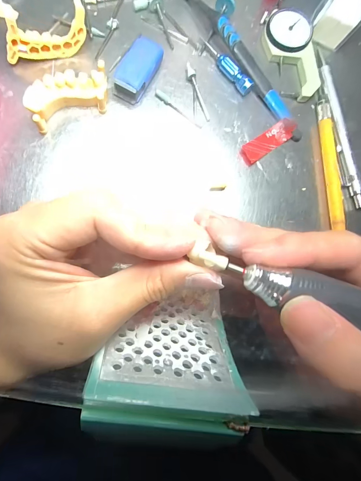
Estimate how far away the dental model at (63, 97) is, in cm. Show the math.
Edges: (23, 104), (106, 74)
Actual size across the view ≈ 6.6 cm
Apparent size = √((106 - 23)² + (104 - 74)²) = 88 px
Focal length ≈ 260 px
Depth = focal length · actual size / apparent size = 260 · 6.6 / 88 = 19.5 cm
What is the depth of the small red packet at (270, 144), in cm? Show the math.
Edges: (243, 159), (295, 124)
Actual size across the view ≈ 5.0 cm
Apparent size = √((295 - 243)² + (159 - 124)²) = 63 px
Depth = focal length · actual size / apparent size = 260 · 5.0 / 63 = 20.6 cm
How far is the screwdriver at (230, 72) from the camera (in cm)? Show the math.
Edges: (204, 40), (249, 92)
Actual size across the view ≈ 5.6 cm
Apparent size = √((249 - 204)² + (92 - 40)²) = 69 px
Depth = focal length · actual size / apparent size = 260 · 5.6 / 69 = 21.1 cm
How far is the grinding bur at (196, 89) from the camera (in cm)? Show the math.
Edges: (187, 62), (206, 121)
Actual size across the view ≈ 5.0 cm
Apparent size = √((206 - 187)² + (121 - 62)²) = 62 px
Depth = focal length · actual size / apparent size = 260 · 5.0 / 62 = 21.0 cm
